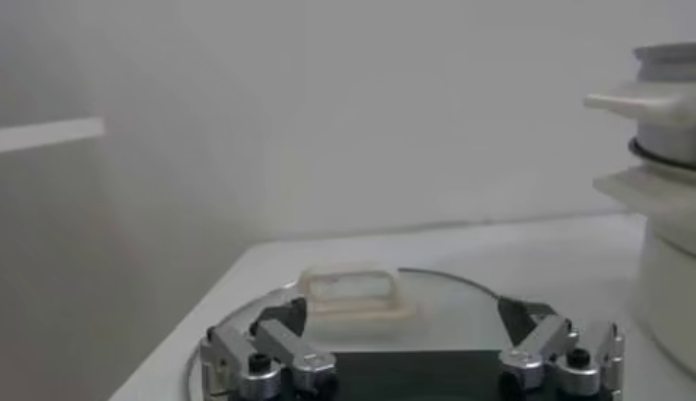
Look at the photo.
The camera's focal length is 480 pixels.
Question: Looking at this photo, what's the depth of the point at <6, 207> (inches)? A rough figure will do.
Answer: 32 inches

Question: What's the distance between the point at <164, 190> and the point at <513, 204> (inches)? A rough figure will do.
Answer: 21 inches

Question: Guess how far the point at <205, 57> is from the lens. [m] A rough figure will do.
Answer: 0.68 metres

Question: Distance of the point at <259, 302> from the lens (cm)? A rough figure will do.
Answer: 54 centimetres

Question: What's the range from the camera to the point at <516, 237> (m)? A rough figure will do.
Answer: 0.62 metres

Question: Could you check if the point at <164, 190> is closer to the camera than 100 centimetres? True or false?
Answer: true

